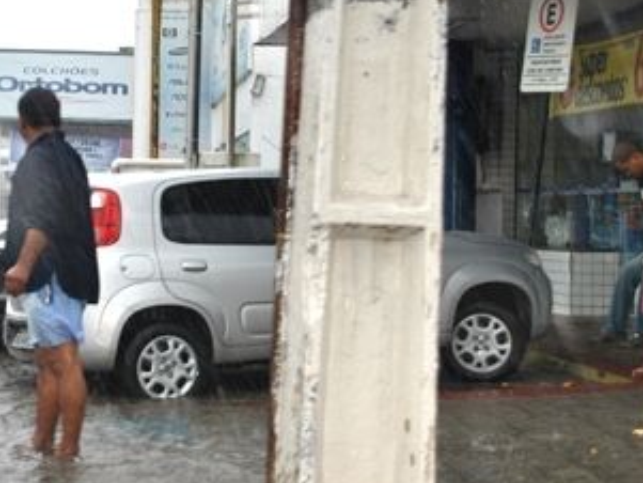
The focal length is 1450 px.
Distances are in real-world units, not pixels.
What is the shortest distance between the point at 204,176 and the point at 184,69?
2153 centimetres

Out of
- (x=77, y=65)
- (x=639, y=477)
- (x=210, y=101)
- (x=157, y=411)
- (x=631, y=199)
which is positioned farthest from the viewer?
(x=77, y=65)

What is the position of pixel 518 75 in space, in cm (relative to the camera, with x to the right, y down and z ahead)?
(235, -198, 1730)

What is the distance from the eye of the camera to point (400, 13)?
5.38 m

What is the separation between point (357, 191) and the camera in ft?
17.5

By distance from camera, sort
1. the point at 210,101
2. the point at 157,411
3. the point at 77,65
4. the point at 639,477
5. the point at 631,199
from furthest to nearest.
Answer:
the point at 77,65 > the point at 210,101 > the point at 631,199 > the point at 157,411 > the point at 639,477

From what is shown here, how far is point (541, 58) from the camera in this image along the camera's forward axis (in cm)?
1244

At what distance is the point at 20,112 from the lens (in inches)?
292

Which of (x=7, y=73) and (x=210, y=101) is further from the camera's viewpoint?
(x=7, y=73)

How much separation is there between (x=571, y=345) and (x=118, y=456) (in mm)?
6082

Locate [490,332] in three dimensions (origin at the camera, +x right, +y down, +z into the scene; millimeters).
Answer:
(1188, 638, 10210)

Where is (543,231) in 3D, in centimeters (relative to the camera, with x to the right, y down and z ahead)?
(253, -11, 1647)

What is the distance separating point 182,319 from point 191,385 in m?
0.43

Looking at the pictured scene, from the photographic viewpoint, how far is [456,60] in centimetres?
1734

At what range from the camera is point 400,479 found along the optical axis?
539 cm

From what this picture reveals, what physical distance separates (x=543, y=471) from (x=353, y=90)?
261 cm

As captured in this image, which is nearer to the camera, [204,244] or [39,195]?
[39,195]

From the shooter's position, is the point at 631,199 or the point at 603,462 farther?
the point at 631,199

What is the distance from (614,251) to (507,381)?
5.17m

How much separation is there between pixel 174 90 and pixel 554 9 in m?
19.4

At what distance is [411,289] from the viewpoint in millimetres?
5391

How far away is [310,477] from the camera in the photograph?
5.29 meters

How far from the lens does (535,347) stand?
491 inches
